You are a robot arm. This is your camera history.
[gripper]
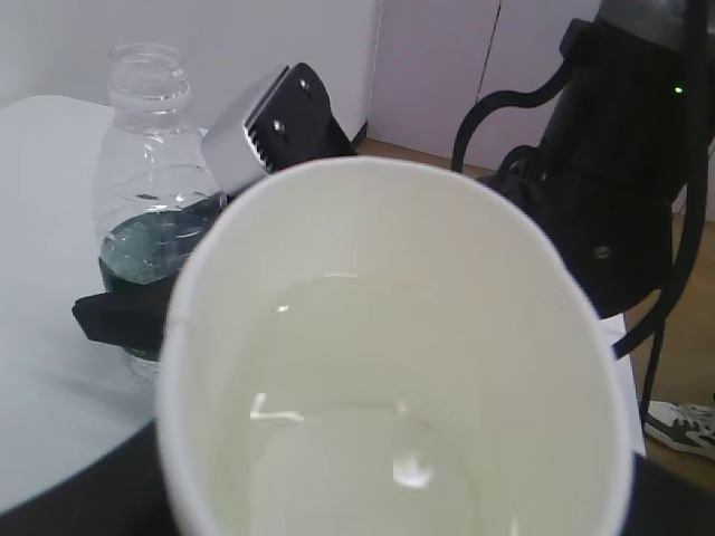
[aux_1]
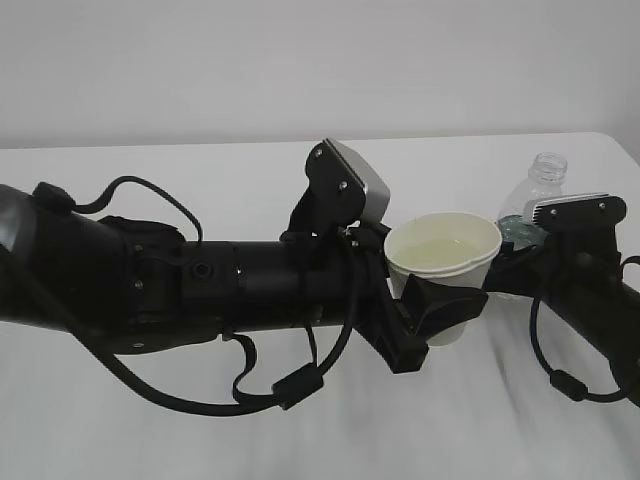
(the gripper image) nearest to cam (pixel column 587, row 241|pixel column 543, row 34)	Pixel column 587, row 241
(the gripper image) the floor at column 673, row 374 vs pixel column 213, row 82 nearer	Pixel column 213, row 82
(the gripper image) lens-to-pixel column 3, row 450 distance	26.2 cm
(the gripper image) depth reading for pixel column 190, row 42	84.4 cm
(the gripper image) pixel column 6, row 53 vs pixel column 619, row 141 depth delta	35.6 cm
